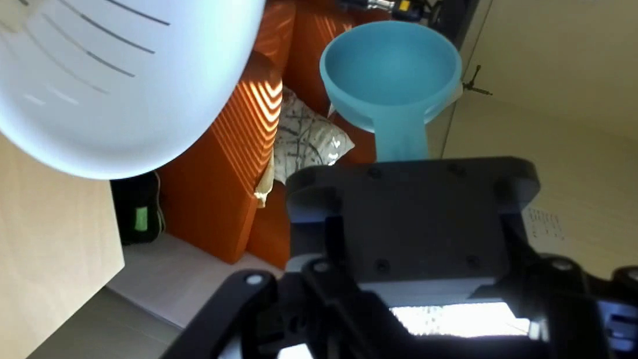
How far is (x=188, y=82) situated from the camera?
0.357 m

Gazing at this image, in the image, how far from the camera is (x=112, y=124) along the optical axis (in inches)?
11.92

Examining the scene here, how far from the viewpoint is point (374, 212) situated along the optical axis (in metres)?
0.145

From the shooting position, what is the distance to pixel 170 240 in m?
1.356

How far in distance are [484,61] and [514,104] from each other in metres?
0.332

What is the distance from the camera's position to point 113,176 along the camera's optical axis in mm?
270

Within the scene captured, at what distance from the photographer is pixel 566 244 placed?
69.20 inches

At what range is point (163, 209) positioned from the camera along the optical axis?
1294 millimetres

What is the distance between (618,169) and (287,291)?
268.4cm

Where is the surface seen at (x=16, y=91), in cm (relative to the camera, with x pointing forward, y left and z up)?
(19.5, 13.3, 3.9)

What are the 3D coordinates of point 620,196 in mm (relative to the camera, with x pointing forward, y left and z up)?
(2070, -1509, -87)

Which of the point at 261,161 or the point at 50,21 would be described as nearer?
the point at 50,21

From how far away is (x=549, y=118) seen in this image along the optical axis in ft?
8.371

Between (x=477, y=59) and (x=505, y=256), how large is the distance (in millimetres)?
2746

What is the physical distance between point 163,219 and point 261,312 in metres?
1.262

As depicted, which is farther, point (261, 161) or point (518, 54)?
point (518, 54)

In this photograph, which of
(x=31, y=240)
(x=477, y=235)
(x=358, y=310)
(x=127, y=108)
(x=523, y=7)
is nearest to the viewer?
(x=358, y=310)

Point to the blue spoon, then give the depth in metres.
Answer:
(393,75), 0.216 metres

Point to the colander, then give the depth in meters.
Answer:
(178, 92), 0.351 meters
